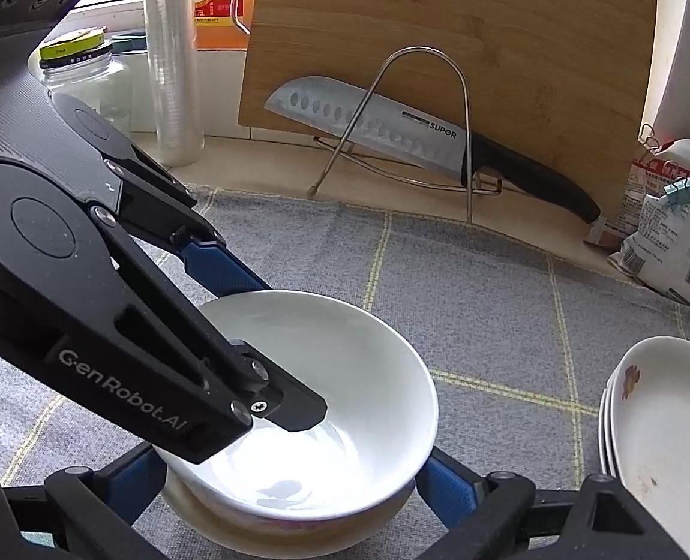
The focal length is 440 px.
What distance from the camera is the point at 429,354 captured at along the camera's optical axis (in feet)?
0.90

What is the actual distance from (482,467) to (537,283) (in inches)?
7.16

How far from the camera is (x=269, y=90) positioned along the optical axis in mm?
372

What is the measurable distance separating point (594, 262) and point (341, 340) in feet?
1.09

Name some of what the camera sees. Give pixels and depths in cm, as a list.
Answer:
- white bowl (338, 383): 17.1 cm

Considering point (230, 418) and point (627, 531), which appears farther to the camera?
point (230, 418)

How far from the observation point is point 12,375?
21.8 cm

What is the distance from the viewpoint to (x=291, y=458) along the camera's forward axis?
0.499 feet

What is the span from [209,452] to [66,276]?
5.5 cm

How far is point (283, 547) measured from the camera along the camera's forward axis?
0.348ft

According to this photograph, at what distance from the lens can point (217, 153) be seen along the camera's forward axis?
0.46 metres

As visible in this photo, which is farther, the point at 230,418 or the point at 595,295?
the point at 595,295

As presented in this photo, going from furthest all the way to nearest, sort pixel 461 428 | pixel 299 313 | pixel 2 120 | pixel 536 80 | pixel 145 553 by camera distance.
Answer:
pixel 536 80 > pixel 461 428 > pixel 299 313 > pixel 2 120 > pixel 145 553

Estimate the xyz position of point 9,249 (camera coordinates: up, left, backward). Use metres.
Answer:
(0.008, 0.060, -0.064)

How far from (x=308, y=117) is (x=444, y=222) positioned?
0.15 meters

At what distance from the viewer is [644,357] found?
9.40 inches

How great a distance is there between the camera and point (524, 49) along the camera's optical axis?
12.75 inches

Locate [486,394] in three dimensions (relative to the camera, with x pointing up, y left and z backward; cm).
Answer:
(-6.7, -8.8, -25.6)
